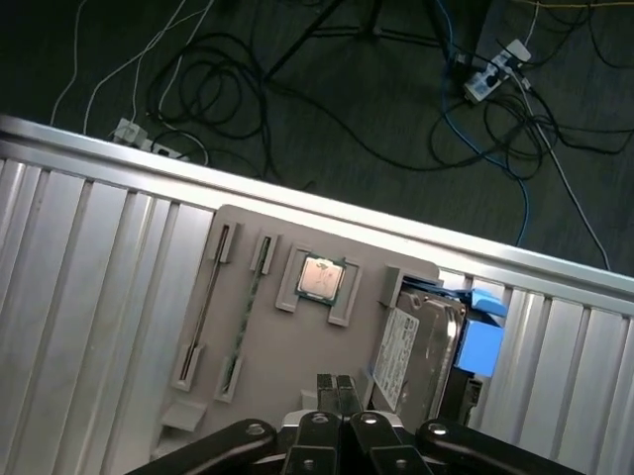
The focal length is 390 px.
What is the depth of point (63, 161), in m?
0.35
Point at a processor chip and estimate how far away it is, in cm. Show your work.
Pixel: (322, 274)
Edges: (314, 299), (326, 259)
Apparent size = √((326 − 314)² + (299 − 259)²) = 42 px
Real size ≈ 3.6 cm
Depth = focal length × real size / apparent size = 390 × 3.6 / 42 = 33.4 cm
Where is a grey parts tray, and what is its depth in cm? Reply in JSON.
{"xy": [259, 336], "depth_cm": 34.4}
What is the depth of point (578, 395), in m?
0.36
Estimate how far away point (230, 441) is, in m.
0.10
